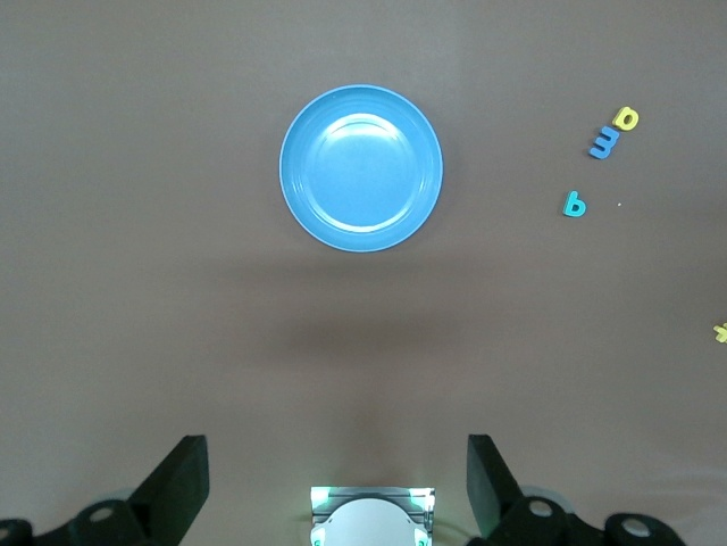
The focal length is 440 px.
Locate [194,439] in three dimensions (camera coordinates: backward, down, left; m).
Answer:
(-0.141, 0.052, 0.056)

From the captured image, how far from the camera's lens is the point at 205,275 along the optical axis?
0.589 meters

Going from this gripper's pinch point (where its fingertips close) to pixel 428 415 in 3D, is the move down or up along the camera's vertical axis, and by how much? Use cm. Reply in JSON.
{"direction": "down", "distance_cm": 14.1}

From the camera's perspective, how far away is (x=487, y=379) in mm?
633

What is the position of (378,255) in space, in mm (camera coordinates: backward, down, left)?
(-584, -30, -16)

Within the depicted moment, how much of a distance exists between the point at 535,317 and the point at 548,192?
171mm

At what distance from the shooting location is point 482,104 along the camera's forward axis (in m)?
0.535

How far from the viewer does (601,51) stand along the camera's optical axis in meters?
0.521

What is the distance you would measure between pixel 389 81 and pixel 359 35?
6.1cm

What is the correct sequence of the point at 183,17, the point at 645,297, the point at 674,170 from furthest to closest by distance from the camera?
the point at 645,297
the point at 674,170
the point at 183,17

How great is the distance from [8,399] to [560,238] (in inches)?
31.98

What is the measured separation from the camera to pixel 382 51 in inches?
20.42

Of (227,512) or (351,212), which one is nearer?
(351,212)

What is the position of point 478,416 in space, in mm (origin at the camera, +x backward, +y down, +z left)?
(-650, 205, -165)

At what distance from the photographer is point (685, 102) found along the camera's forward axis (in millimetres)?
537

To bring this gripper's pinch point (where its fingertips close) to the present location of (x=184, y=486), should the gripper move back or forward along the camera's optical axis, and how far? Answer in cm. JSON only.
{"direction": "back", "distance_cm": 3.4}

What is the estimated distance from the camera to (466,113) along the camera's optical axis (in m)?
0.538

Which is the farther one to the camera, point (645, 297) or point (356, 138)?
point (645, 297)

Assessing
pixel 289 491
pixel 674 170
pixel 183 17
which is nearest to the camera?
pixel 183 17

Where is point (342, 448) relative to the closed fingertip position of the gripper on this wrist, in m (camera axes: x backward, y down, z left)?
(-0.498, 0.195, 0.027)

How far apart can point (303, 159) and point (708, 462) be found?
2.478 ft

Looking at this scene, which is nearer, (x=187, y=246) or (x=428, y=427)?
(x=187, y=246)

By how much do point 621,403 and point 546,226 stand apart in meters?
0.298

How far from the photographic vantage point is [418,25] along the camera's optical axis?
0.512 meters

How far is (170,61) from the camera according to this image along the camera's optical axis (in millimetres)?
518

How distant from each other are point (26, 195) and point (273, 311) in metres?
0.345

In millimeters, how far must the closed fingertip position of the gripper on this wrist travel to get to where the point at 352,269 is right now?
431
